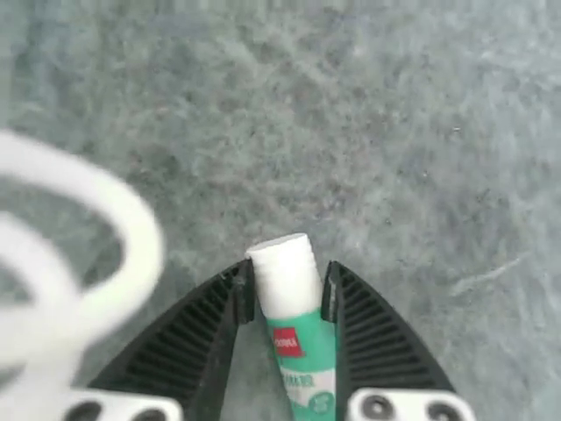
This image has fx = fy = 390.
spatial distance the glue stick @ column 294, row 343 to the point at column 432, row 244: 2.4 inches
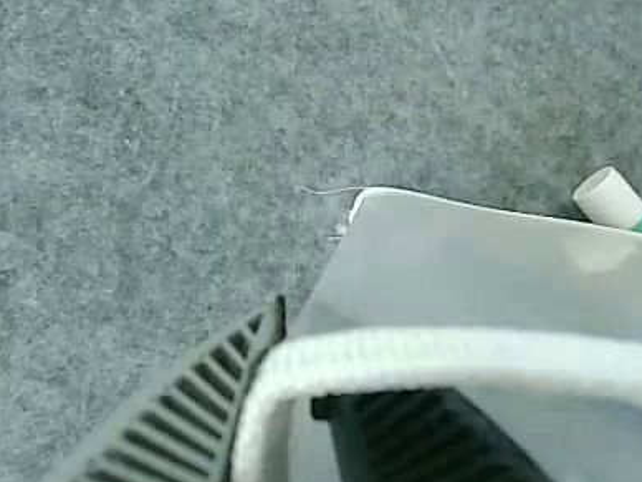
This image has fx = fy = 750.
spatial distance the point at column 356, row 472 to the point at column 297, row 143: 7.2 inches
